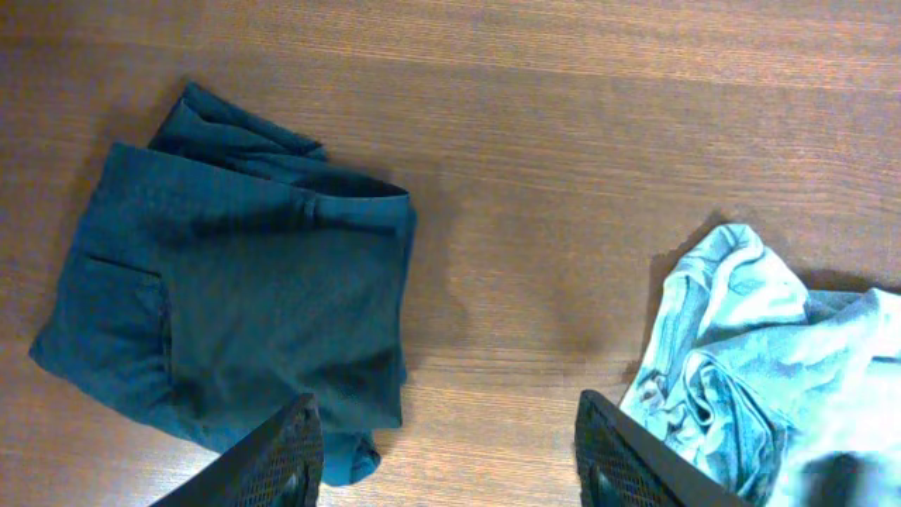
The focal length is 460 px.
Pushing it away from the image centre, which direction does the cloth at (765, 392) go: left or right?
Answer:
Right.
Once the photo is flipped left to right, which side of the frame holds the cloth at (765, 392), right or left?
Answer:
Left.
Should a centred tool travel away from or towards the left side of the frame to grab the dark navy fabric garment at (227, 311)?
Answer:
Towards.
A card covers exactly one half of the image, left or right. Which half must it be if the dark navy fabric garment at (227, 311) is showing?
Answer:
Right.
